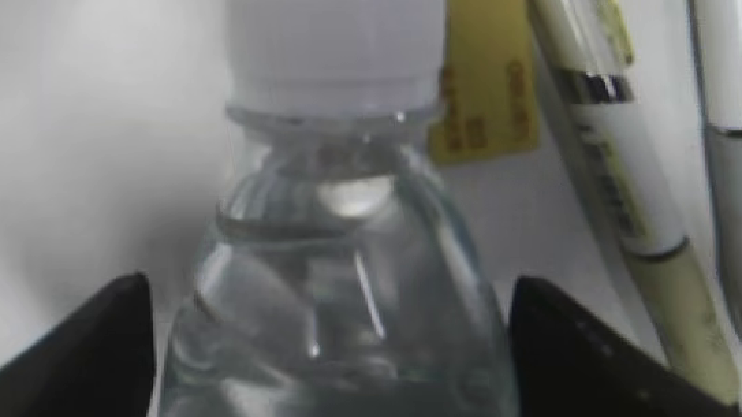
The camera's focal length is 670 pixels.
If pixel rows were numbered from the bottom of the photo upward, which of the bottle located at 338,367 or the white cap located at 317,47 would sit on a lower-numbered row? the bottle
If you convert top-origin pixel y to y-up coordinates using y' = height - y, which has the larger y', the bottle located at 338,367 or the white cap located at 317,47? the white cap
